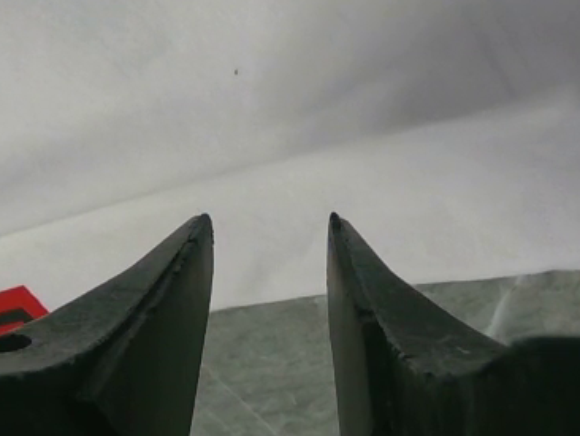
### Depth reading at point (x=97, y=283)? Answer in centimeters. Tell me briefly.
25.4 cm from the camera.

### Depth reading at point (x=26, y=92)? Answer in centimeters. Tell me briefly.
19.9 cm from the camera.

### Depth reading at point (x=484, y=56)? Answer in centimeters. Tell me briefly.
15.7 cm from the camera.

### Depth reading at point (x=469, y=156)? Answer in centimeters. Tell me briefly.
17.8 cm from the camera.

### Depth reading at point (x=244, y=81)? Answer in centimeters. Tell me briefly.
17.8 cm from the camera.

